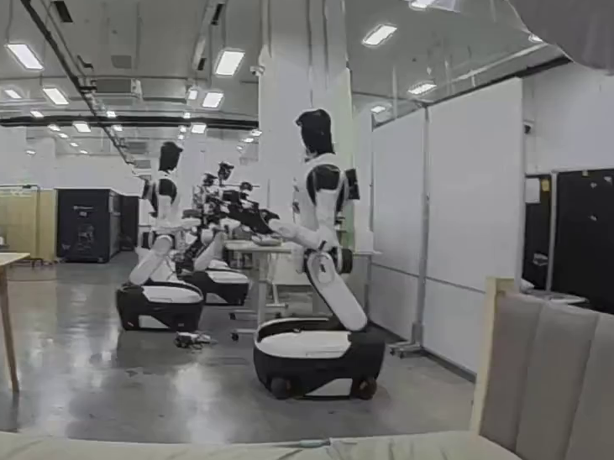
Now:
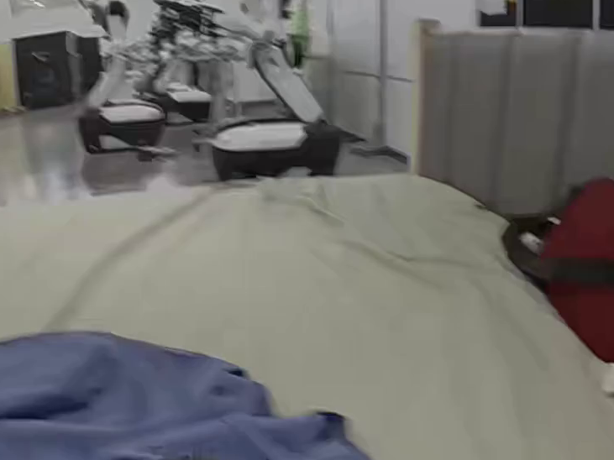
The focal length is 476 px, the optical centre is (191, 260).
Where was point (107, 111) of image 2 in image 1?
[148, 290]
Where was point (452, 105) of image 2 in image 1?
[524, 374]
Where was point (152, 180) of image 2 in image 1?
[187, 369]
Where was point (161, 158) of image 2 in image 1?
[199, 345]
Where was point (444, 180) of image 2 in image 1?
[509, 446]
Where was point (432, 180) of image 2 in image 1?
[495, 445]
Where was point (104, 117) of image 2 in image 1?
[145, 295]
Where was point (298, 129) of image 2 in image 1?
[343, 338]
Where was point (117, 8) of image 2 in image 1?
[166, 187]
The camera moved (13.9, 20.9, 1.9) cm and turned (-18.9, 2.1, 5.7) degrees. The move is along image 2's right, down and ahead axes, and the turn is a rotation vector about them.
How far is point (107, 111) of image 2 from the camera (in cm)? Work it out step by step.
Match in image 1: (148, 290)
Lens distortion: too large to triangulate
Depth ≈ 365.6 cm
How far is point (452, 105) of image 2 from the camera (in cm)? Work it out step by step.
Match in image 1: (524, 374)
Lens distortion: too large to triangulate
Depth ≈ 86.4 cm
